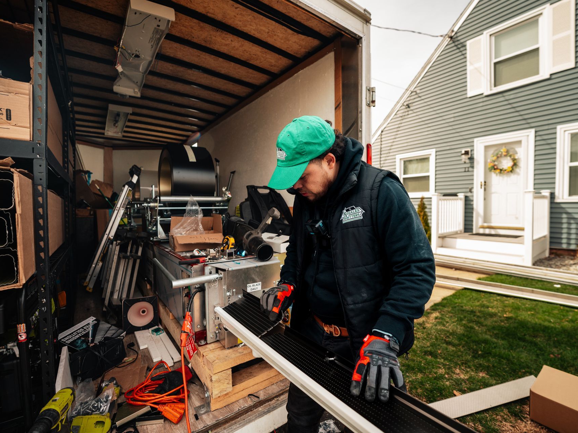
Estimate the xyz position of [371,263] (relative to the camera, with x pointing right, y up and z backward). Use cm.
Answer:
(40, -22, -132)

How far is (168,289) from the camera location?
295cm

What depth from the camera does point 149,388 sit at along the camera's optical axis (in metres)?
2.20

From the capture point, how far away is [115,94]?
4611mm

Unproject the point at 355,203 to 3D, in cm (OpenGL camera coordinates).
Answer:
(33, 6, -135)

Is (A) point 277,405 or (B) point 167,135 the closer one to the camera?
(A) point 277,405

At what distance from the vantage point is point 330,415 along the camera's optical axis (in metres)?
2.25

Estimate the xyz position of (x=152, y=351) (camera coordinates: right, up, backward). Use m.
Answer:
(-1.35, -1.34, -2.78)

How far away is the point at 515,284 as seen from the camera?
5134 millimetres

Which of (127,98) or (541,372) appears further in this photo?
(127,98)

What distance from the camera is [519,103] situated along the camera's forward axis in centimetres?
721

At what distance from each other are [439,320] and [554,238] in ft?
18.0

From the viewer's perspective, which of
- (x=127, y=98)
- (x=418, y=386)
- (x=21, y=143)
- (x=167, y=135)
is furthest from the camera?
(x=167, y=135)

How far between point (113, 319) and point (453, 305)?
193 inches

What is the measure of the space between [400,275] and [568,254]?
8.28 meters

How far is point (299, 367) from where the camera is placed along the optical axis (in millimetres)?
1168

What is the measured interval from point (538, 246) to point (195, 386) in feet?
25.9

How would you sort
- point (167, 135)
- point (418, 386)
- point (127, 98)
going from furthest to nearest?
point (167, 135), point (127, 98), point (418, 386)

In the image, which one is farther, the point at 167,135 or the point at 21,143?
the point at 167,135

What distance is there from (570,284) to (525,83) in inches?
206

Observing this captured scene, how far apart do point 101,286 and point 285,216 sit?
344 centimetres

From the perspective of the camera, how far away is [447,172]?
8667mm

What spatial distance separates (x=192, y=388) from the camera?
2.27 meters
